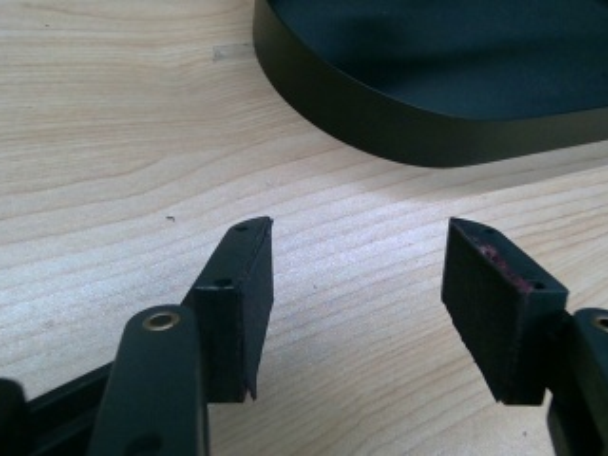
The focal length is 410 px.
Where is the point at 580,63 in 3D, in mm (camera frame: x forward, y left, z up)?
(242, -167, 100)

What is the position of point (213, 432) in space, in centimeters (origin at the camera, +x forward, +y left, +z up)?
(11.1, 2.4, -5.5)

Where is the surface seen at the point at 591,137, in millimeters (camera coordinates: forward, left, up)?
(201, -145, 45)

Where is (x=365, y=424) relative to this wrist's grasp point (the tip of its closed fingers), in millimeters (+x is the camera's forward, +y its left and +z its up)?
(6, -4, -50)

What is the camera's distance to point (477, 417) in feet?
0.41

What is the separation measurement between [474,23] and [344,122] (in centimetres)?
13.7

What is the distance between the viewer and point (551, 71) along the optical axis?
230 millimetres

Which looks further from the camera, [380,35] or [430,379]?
[380,35]

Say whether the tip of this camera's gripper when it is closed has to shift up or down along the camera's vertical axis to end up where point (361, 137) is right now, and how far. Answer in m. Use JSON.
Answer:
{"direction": "up", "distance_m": 0.045}

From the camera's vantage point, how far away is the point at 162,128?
0.525 feet

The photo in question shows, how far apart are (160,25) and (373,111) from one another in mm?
109

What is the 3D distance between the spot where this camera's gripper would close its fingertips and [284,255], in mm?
36

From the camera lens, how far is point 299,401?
0.12 meters

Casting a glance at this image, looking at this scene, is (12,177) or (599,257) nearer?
(12,177)

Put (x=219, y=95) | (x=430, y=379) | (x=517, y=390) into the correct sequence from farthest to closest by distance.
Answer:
(x=219, y=95), (x=430, y=379), (x=517, y=390)

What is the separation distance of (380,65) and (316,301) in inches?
5.04

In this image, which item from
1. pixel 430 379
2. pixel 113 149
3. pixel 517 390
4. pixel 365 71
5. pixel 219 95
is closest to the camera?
pixel 517 390

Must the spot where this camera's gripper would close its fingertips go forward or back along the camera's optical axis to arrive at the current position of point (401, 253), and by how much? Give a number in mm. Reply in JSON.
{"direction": "forward", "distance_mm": 38}

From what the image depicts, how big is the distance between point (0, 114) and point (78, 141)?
28 millimetres

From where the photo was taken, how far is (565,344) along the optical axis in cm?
6.7

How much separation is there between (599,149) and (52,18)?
26.7 cm

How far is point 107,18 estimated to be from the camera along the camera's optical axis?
0.608ft

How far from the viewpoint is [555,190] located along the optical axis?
18.5 cm

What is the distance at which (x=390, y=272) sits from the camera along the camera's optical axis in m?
0.15

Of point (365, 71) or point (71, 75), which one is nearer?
point (71, 75)

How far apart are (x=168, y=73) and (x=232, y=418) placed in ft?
0.45

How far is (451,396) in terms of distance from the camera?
128mm
